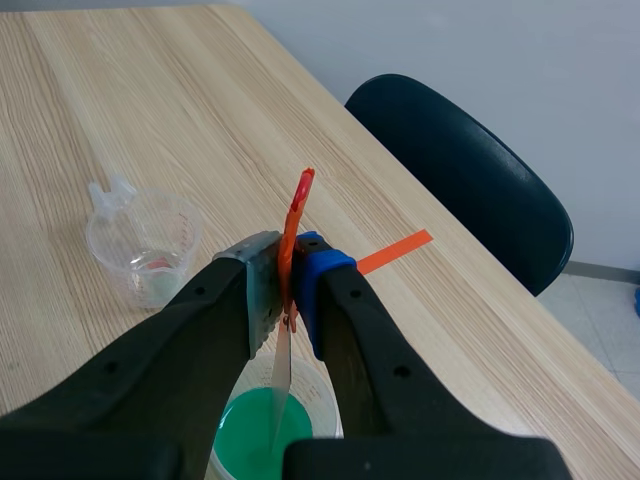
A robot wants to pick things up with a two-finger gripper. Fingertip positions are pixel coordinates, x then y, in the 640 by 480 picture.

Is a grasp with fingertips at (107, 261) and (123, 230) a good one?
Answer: No

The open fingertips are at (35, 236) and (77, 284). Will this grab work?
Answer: No

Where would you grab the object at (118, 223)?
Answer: [[84, 232], [131, 236]]

